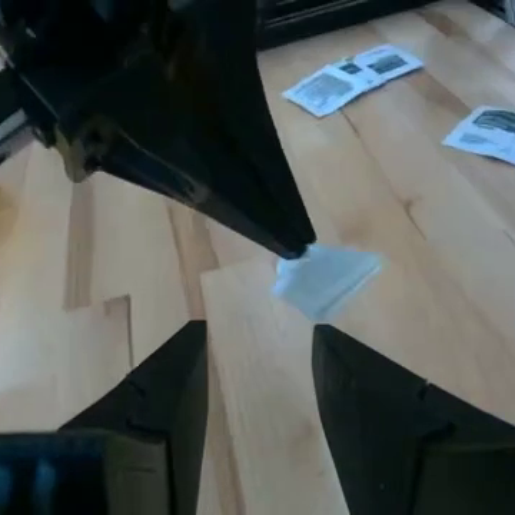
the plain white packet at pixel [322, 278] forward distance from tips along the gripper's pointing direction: 26 mm
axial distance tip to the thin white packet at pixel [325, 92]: 321 mm
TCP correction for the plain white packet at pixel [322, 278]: 18 mm right and 6 mm up
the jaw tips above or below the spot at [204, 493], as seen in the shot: Above
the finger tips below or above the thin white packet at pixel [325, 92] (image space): Below
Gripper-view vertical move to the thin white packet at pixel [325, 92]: Up
